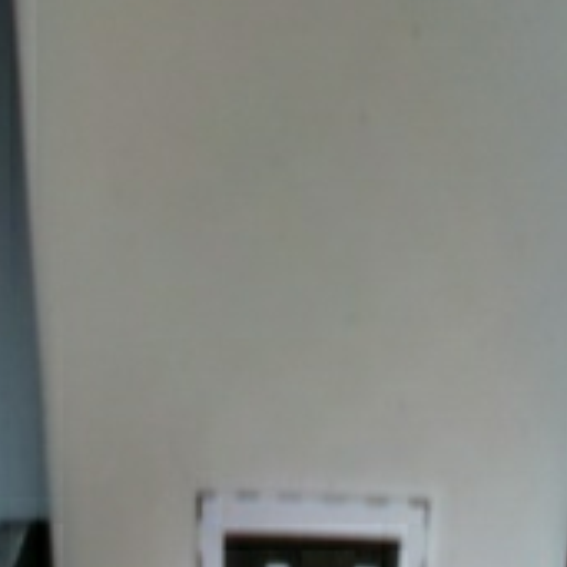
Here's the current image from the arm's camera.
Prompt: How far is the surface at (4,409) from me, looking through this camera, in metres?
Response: 0.23 m.

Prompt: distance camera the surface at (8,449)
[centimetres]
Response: 24 cm.

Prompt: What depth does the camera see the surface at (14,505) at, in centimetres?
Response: 24 cm.

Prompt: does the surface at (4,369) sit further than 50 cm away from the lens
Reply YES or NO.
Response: NO.

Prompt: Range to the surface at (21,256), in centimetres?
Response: 22 cm.

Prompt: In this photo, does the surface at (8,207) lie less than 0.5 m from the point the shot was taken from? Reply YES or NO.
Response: YES.

